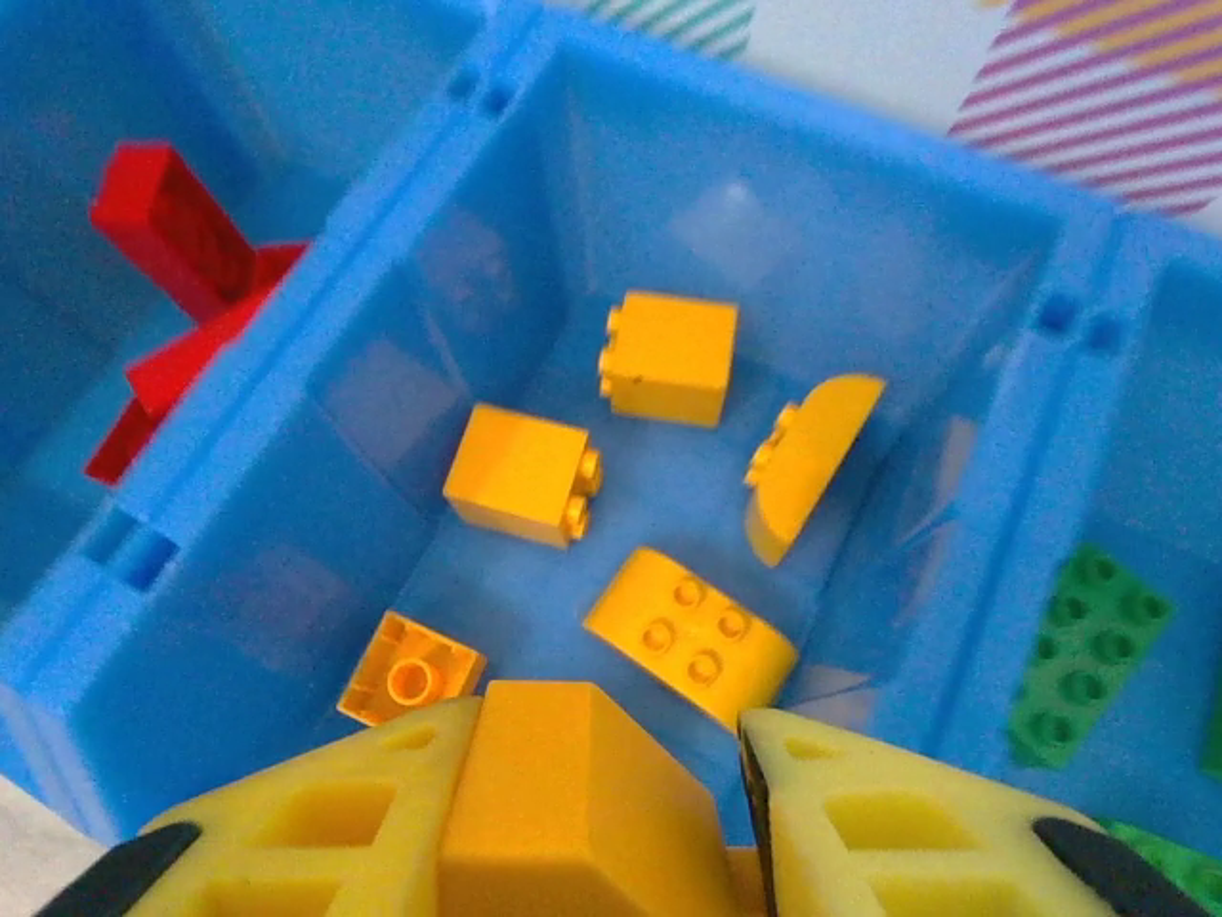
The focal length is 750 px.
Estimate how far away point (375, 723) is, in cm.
22.2
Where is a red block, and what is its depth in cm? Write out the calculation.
Position in the image: (155, 209)
Endpoints: (138, 265), (208, 194)
Apparent size = √((208 − 138)² + (265 − 194)²) = 100 px
Physical size ≈ 3.4 cm
Depth = focal length × physical size / apparent size = 750 × 3.4 / 100 = 25.5 cm
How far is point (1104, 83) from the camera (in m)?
0.241
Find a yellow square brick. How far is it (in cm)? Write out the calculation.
Position in the image: (524, 478)
Endpoints: (456, 456), (593, 494)
Apparent size = √((593 − 456)² + (494 − 456)²) = 142 px
Physical size ≈ 4.7 cm
Depth = focal length × physical size / apparent size = 750 × 4.7 / 142 = 24.8 cm
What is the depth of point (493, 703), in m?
0.087
